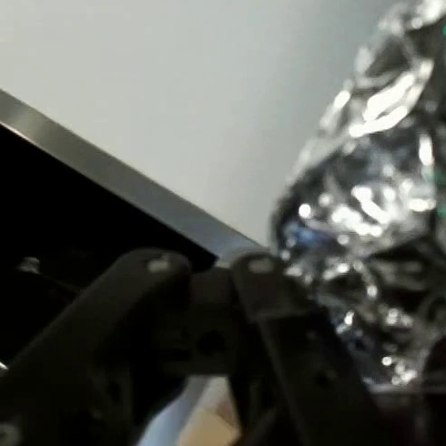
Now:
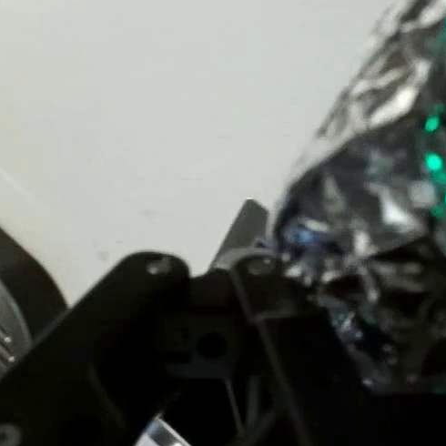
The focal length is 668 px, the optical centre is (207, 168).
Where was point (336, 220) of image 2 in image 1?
moved
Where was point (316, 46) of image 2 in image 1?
out of view
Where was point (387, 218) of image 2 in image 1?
moved
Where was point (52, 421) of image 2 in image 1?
on the gripper
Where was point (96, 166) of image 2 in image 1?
out of view
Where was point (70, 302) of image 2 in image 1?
out of view
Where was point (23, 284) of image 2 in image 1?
out of view
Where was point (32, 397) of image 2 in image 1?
on the gripper
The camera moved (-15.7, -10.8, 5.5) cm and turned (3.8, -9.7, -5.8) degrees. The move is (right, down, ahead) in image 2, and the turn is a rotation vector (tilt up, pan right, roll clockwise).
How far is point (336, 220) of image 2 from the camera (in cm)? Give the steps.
Same point in image 1: it moved, so can't triangulate
Depth by eye: about 10.1 cm
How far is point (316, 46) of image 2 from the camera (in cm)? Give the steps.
Same point in image 1: out of view, so can't triangulate
Depth by eye: about 30.8 cm
